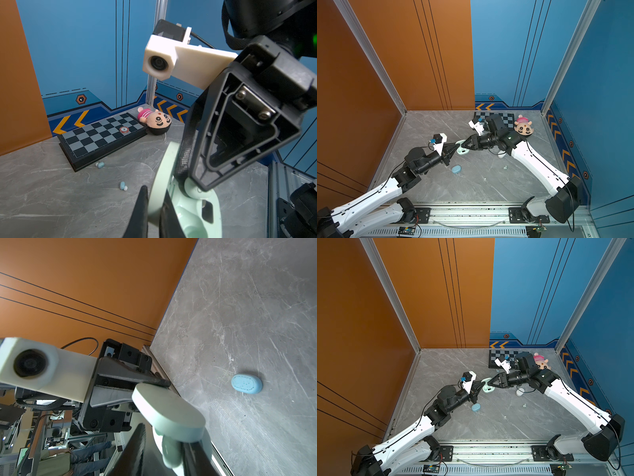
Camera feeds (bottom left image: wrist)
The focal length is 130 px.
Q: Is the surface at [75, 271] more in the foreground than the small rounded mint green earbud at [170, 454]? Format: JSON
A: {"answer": false}
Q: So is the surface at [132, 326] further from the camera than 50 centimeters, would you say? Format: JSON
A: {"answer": true}
